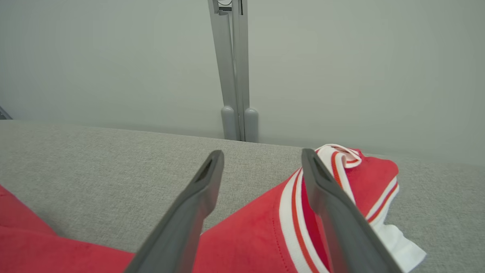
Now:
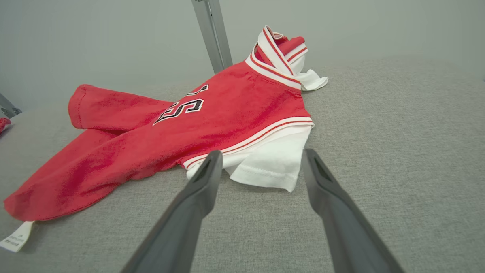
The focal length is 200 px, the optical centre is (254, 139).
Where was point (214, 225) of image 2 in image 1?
out of view
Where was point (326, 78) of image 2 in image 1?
[420, 252]
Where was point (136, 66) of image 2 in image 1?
[126, 77]
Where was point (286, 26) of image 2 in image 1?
[331, 71]
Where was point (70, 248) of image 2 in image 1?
out of view
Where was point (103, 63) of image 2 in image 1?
[85, 65]
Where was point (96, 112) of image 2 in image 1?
out of view
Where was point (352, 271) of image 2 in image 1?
on the gripper
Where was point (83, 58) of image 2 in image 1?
[61, 55]
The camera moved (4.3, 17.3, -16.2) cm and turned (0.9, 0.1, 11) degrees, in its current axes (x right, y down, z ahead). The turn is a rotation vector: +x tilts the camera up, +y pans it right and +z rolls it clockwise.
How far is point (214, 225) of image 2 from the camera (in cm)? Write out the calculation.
Same point in image 1: out of view, so can't triangulate
Depth by eye ≈ 18.8 cm
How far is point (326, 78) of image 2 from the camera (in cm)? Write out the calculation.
Same point in image 1: (420, 252)
Lens distortion: too large to triangulate
Depth by eye ≈ 33.0 cm
